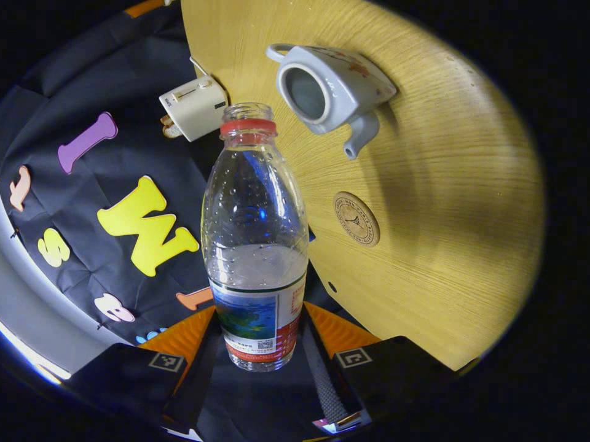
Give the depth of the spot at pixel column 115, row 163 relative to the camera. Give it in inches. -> 17 in.
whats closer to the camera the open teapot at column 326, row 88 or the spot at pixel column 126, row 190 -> The open teapot at column 326, row 88.
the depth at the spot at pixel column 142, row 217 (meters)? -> 0.50 m.
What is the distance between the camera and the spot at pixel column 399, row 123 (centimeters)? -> 14 cm.
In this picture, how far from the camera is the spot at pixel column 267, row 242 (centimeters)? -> 9 cm.
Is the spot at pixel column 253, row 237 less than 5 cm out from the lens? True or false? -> False.
